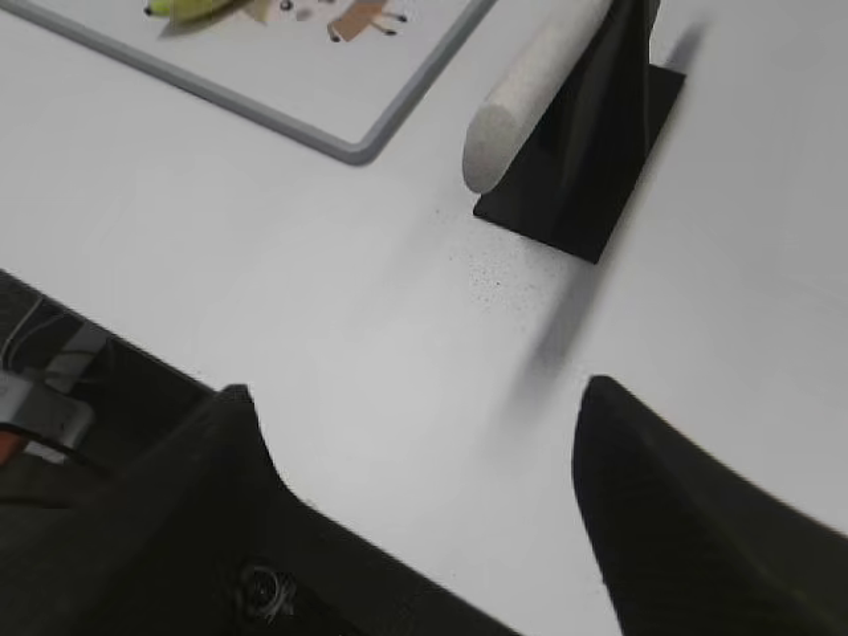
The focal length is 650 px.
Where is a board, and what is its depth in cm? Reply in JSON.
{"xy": [347, 135], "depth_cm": 41.8}
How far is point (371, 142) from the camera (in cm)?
41.1
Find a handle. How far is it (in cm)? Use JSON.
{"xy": [538, 89], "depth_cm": 23.8}
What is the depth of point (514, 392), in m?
0.336
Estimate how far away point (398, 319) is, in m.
0.359
